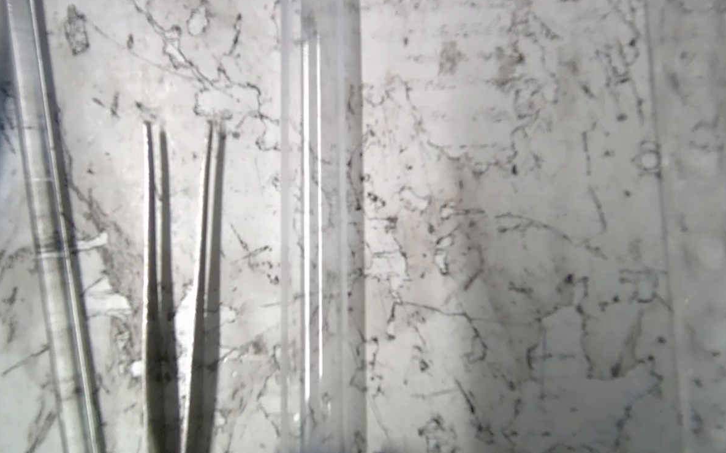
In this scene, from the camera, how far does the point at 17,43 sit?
0.09 metres

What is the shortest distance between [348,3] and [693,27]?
0.08 m

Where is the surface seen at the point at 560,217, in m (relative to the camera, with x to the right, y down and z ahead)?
(0.045, -0.002, 0.102)

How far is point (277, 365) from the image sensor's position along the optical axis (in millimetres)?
94

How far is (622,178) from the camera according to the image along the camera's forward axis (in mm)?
104

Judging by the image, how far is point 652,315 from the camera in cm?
10.3

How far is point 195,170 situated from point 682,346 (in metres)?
0.12

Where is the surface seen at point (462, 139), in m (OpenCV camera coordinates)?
(0.022, -0.019, 0.101)

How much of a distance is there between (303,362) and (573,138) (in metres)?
0.08

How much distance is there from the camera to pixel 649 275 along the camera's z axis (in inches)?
4.07

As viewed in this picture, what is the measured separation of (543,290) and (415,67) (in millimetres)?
57

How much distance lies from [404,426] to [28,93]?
11.7 cm

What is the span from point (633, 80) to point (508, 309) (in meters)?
0.06

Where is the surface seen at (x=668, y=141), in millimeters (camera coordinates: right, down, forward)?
(69, -18, 105)

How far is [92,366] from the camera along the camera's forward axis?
9.0 centimetres

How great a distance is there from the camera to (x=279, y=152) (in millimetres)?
97

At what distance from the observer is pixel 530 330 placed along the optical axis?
10.0cm

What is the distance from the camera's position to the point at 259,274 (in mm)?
95
